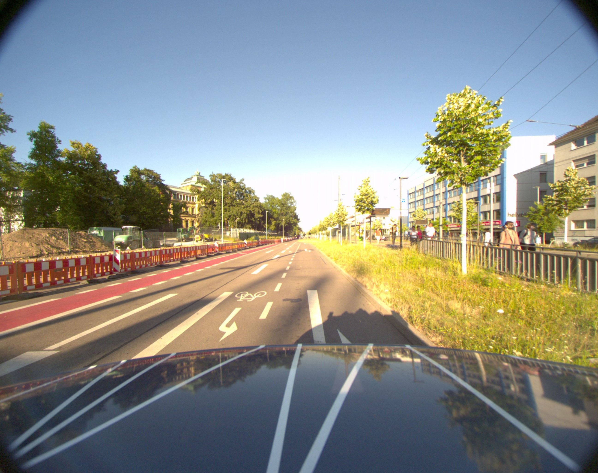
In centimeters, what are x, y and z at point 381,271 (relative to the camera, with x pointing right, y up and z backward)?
(316, -125, -812)

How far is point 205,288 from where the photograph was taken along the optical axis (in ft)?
23.6

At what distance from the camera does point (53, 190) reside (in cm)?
3009

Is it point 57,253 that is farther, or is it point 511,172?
point 511,172

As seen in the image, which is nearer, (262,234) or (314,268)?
(314,268)

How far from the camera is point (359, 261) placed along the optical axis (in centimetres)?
1129

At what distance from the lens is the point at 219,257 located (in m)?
18.3

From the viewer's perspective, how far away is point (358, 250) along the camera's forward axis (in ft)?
52.9

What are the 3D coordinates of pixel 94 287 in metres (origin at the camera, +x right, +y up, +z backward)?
(-8.06, -1.89, -8.22)

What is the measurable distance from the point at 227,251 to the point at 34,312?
61.1ft

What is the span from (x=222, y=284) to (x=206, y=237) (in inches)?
1467

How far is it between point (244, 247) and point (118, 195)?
32017 mm

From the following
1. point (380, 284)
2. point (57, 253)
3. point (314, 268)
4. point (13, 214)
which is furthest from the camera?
point (13, 214)

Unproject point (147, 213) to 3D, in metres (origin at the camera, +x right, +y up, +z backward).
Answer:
(-31.51, 5.28, -43.41)

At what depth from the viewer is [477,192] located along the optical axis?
44841mm

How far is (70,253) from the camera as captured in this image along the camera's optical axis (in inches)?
628

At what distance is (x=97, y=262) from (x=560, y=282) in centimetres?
1491

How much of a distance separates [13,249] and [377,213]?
2631 centimetres

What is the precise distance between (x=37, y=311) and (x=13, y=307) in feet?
4.77

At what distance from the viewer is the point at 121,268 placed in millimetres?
9855

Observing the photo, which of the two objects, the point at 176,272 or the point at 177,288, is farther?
the point at 176,272

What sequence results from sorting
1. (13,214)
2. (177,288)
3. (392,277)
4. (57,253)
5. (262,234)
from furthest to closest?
(262,234), (13,214), (57,253), (177,288), (392,277)

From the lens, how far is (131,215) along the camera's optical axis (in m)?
41.4
